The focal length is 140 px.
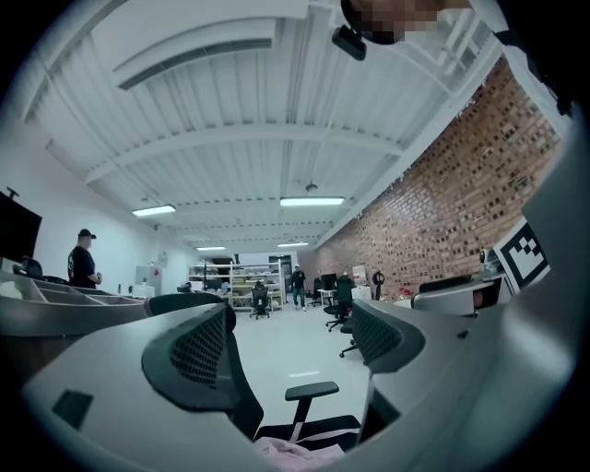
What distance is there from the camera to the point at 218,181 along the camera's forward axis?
228.4 centimetres

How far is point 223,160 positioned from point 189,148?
0.541 meters

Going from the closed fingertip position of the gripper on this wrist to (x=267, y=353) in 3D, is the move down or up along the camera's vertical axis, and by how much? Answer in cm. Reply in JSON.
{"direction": "down", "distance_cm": 190.6}

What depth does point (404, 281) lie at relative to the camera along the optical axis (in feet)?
5.820

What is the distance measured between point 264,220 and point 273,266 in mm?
1979

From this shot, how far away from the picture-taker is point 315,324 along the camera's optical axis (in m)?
3.009

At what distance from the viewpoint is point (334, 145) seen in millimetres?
1793

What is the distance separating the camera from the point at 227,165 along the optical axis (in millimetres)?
1976

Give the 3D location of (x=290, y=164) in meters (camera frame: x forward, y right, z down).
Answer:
(2.131, -0.033, -1.132)

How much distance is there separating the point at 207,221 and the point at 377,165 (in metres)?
4.466

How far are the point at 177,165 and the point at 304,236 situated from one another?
456.9cm

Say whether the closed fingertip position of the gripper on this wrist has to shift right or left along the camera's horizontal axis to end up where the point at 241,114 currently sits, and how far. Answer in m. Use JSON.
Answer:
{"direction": "left", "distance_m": 0.599}

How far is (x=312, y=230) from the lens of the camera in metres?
5.070

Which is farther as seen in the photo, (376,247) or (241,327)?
(241,327)

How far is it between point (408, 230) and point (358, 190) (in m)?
1.591

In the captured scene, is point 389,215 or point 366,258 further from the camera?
point 366,258

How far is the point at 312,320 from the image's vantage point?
3391mm

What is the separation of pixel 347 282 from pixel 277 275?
2.751m

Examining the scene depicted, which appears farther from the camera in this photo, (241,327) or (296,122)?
(241,327)

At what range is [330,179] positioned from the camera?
2565 mm

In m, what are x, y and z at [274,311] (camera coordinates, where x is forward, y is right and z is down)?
(4.860, -0.709, 2.967)

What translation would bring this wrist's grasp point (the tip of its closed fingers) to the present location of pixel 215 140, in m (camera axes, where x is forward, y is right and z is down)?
(1.213, -0.918, -1.147)

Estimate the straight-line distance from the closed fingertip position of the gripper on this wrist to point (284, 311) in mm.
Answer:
5479

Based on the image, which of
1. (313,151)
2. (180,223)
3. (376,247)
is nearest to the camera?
(313,151)

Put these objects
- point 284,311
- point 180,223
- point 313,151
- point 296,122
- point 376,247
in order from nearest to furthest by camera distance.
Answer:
1. point 296,122
2. point 313,151
3. point 376,247
4. point 180,223
5. point 284,311

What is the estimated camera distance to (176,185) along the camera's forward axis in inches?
84.69

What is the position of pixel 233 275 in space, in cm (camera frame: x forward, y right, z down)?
(496.8, -226.9, 160.2)
